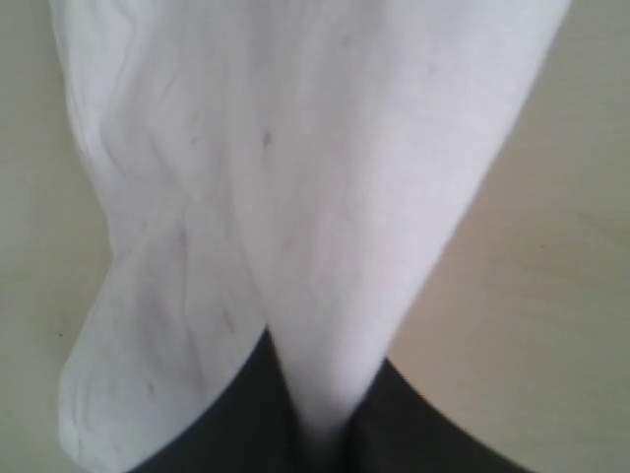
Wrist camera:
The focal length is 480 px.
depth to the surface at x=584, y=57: 12.2 cm
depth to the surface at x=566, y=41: 12.5 cm
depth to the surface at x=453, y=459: 6.1 cm
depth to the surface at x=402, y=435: 6.8 cm
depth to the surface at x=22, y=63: 33.1 cm
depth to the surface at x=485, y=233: 14.4 cm
